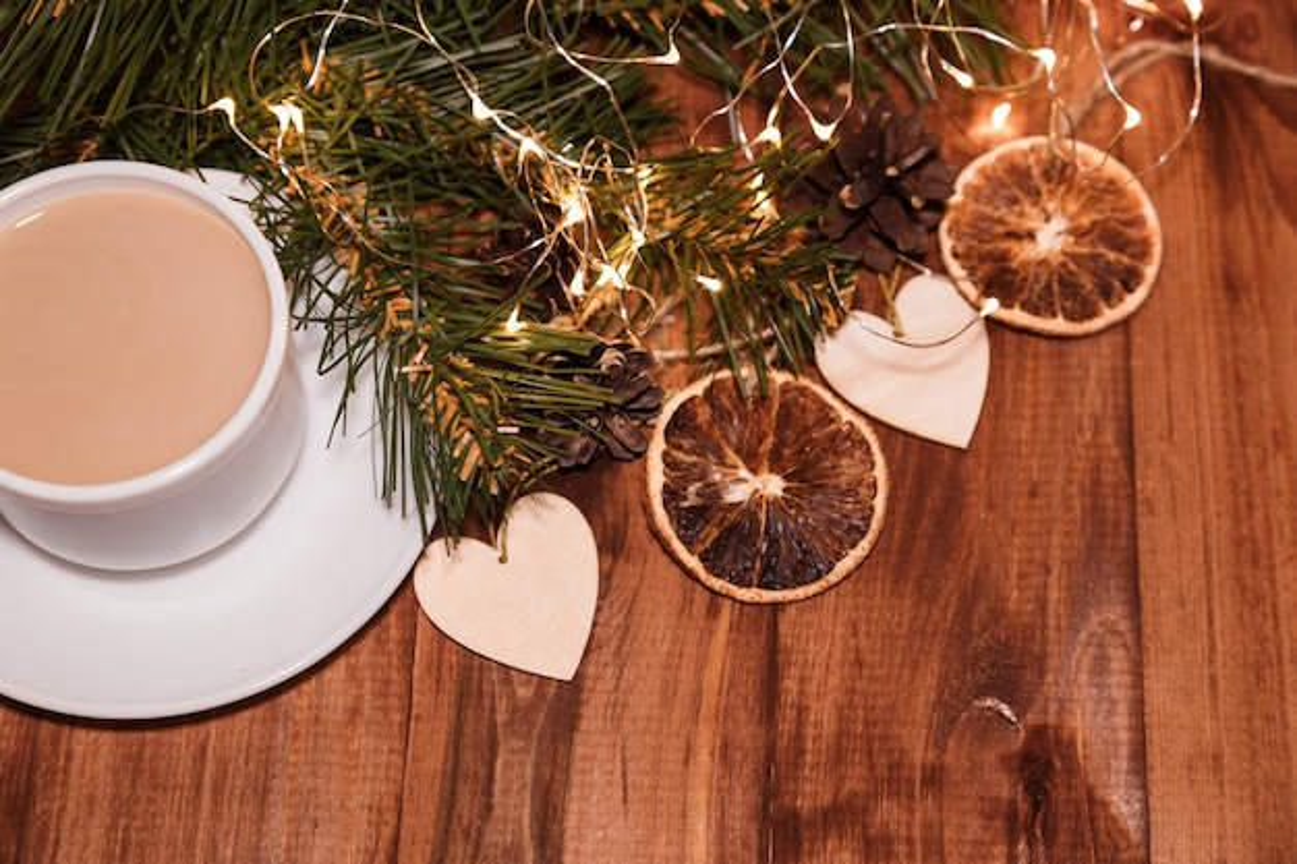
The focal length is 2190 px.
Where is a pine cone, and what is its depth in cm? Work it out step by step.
Position in the image: (881, 185)
Opposite edges: (869, 268), (894, 102)
Apparent size = sqrt((894 - 869)**2 + (268 - 102)**2) = 168 px
Physical size ~ 4.4 cm
Depth = focal length * physical size / apparent size = 2190 * 4.4 / 168 = 57.4 cm
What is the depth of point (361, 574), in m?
0.53
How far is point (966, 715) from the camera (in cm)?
57.1
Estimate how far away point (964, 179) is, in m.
0.60
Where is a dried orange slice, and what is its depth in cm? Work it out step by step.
Position in the image: (765, 487)
Opposite edges: (651, 440), (877, 533)
Apparent size = sqrt((877 - 651)**2 + (533 - 440)**2) = 244 px
Physical size ~ 6.3 cm
Depth = focal length * physical size / apparent size = 2190 * 6.3 / 244 = 56.5 cm
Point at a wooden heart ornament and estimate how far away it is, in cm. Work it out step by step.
Position in the image: (519, 589)
Opposite edges: (425, 612), (597, 568)
Apparent size = sqrt((597 - 425)**2 + (612 - 568)**2) = 178 px
Physical size ~ 4.6 cm
Depth = focal length * physical size / apparent size = 2190 * 4.6 / 178 = 56.6 cm
